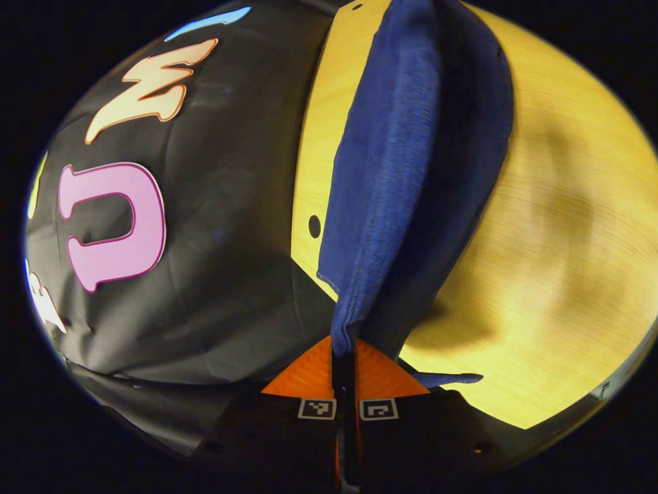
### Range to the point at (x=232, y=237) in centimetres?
57.7 cm

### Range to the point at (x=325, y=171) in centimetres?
50.4 cm

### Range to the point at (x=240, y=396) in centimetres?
6.3 cm

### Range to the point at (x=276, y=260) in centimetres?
72.2 cm

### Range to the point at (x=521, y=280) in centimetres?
15.5 cm

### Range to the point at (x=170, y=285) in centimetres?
47.4 cm

